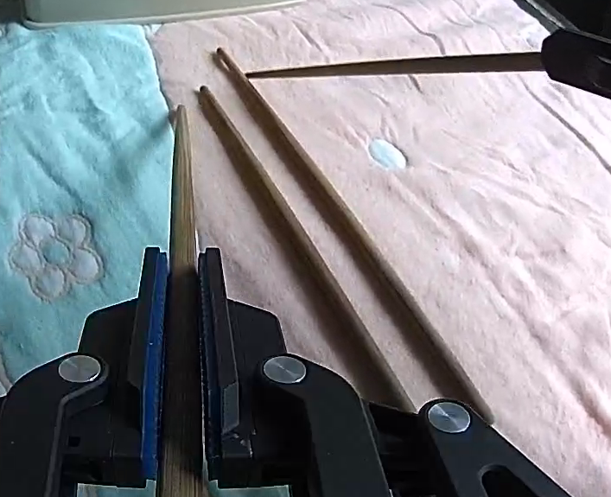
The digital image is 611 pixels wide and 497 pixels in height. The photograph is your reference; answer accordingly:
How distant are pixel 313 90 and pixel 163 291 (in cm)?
21.1

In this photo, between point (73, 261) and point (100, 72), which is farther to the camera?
point (100, 72)

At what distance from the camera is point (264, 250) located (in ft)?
0.742

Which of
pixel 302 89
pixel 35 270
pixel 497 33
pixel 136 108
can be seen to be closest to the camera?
pixel 35 270

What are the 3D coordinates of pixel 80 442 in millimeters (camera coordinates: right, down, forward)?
(-31, 30, 71)

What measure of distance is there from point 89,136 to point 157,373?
0.590ft

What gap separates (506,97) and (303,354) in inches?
9.55

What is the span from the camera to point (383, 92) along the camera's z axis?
0.305 meters

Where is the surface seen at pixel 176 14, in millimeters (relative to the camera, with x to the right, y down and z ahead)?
(-76, -142, 295)

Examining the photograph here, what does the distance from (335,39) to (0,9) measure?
217mm

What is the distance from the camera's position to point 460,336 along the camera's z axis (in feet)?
0.755

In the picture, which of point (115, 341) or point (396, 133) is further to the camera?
point (396, 133)

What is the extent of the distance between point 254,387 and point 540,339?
0.649ft

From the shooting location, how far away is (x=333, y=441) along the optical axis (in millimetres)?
72

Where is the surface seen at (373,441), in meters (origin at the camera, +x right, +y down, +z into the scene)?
(0.011, 0.028, 0.073)

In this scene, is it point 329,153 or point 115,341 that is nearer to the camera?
point 115,341

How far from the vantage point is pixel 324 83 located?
11.69 inches

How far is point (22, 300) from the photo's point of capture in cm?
18.2

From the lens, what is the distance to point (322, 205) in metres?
0.249

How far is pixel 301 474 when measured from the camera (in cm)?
7.3

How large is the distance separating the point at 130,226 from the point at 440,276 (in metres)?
0.140

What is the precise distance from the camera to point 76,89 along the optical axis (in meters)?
0.243

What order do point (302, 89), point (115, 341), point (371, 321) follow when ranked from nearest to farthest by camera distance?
point (115, 341), point (371, 321), point (302, 89)
